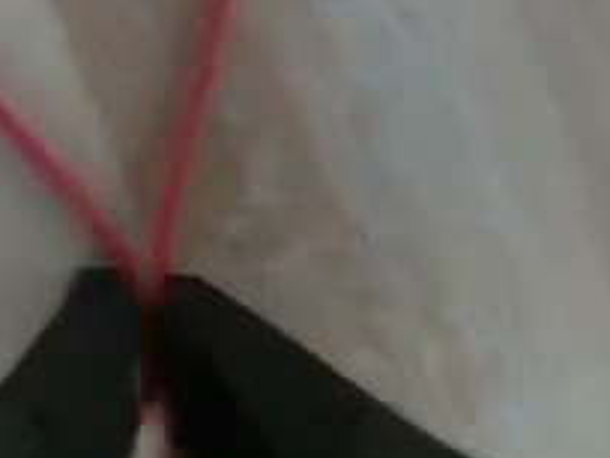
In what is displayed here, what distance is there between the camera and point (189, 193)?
0.308ft

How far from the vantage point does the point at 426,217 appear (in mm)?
102

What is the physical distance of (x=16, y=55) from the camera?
0.09 metres

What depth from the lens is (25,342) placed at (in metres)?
0.10

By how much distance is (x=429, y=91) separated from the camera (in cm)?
9.8

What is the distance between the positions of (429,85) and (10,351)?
4.8 cm

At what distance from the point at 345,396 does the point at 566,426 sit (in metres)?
0.04

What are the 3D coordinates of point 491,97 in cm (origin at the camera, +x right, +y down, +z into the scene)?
(1.7, -1.3, 10.0)

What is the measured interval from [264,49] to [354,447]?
38 mm

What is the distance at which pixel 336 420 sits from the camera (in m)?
0.07

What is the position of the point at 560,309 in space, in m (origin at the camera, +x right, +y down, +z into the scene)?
(0.025, 0.008, 0.110)

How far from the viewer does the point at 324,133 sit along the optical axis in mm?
96

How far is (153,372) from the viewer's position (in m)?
0.10

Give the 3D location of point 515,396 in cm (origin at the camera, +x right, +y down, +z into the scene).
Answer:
(2.1, 1.7, 11.2)

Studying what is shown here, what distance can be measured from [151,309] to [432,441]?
0.113 ft

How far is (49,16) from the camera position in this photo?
84 mm
